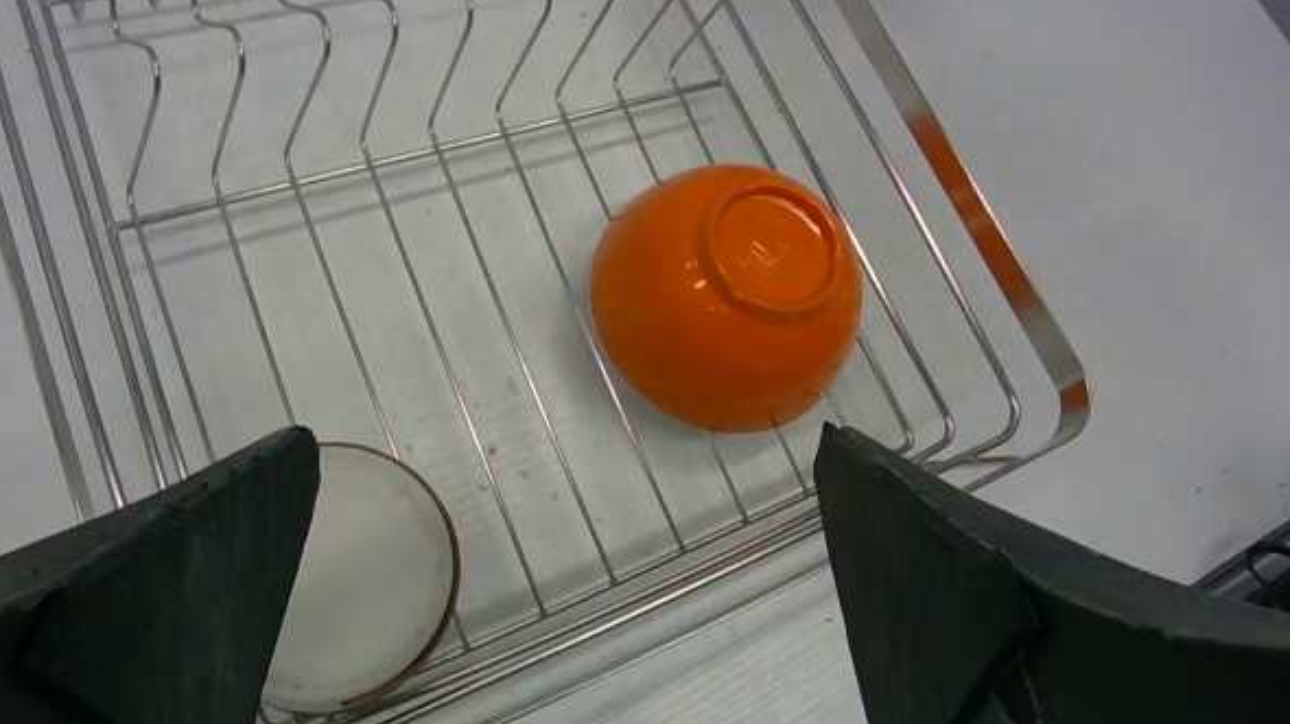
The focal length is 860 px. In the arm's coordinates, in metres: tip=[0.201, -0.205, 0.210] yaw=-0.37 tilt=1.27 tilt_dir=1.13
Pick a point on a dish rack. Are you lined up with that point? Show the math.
Dish rack: at (361, 79)
Spot straight below the gripper: (461, 620)
Gap right in the image ≈ -0.063 m
Gap up in the image ≈ 0.236 m
Image right, in the arm's axes = (cos(yaw), sin(yaw)) = (cos(-0.37), sin(-0.37)) = (0.932, -0.362)
Image up, in the arm's axes = (-sin(yaw), cos(yaw)) = (0.362, 0.932)
Move = gap right × image right + gap up × image up = -0.063 × (0.932, -0.362) + 0.236 × (0.362, 0.932) = (0.027, 0.243) m
New position = tip + move = (0.201, -0.205) + (0.027, 0.243) = (0.228, 0.038) m
Length of the move = √(0.027² + 0.243²) = 0.244 m
Lined up (within 0.02 m)? 0.244 ≥ 0.02, so no
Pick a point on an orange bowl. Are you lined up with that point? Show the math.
Orange bowl: at (726, 272)
Spot straight below the gripper: (461, 620)
Gap right in the image ≈ 0.082 m
Gap up in the image ≈ 0.115 m
Image right, in the arm's axes = (cos(yaw), sin(yaw)) = (cos(-0.37), sin(-0.37)) = (0.932, -0.362)
Image up, in the arm's axes = (-sin(yaw), cos(yaw)) = (0.362, 0.932)
Move = gap right × image right + gap up × image up = 0.082 × (0.932, -0.362) + 0.115 × (0.362, 0.932) = (0.118, 0.077) m
New position = tip + move = (0.201, -0.205) + (0.118, 0.077) = (0.319, -0.128) m
Length of the move = √(0.118² + 0.077²) = 0.141 m
Lined up (within 0.02 m)? 0.141 ≥ 0.02, so no
